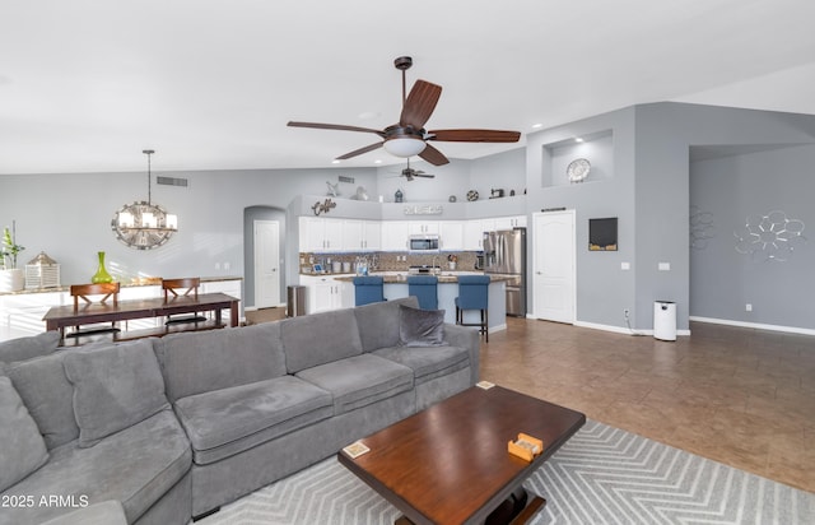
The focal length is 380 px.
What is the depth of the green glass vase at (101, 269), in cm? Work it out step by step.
Edge pixels: (102, 250), (102, 283)
True size: about 39.2 cm
Apparent size = 283 - 250 = 33 px
Depth = focal length * true size / apparent size = 380 * 39.2 / 33 = 451.4 cm
